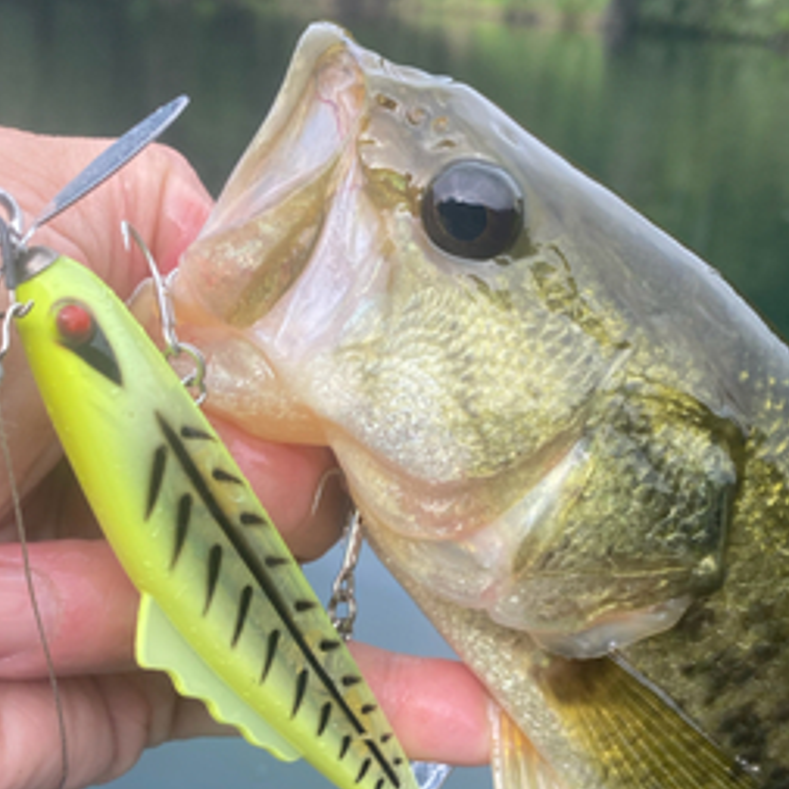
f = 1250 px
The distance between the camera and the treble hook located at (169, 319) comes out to 154 mm.
